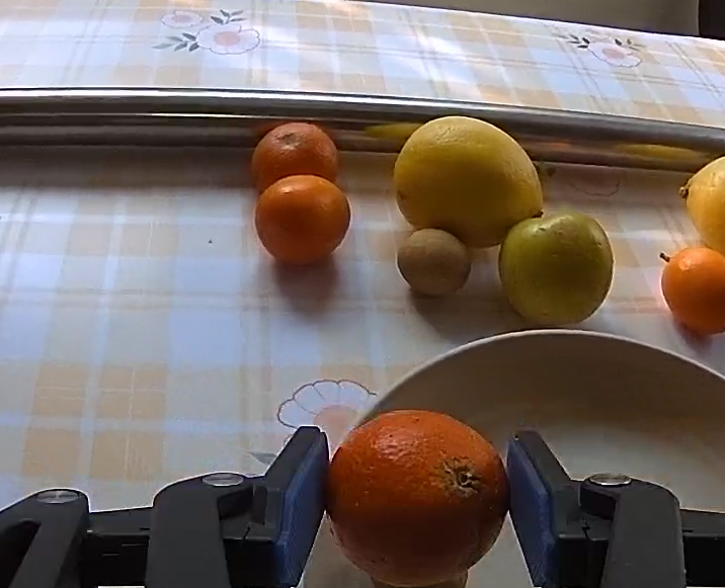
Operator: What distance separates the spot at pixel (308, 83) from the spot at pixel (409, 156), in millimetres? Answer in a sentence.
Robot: My estimate is 129 mm.
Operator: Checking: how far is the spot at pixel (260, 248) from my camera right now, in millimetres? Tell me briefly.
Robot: Somewhere near 319 mm.
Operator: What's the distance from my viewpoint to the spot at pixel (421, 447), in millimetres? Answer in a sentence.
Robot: It's roughly 137 mm from the lens.
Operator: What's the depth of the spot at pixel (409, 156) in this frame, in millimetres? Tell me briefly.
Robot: 311 mm, roughly.
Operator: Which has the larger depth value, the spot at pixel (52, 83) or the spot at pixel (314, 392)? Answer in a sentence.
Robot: The spot at pixel (52, 83) is the more distant one.
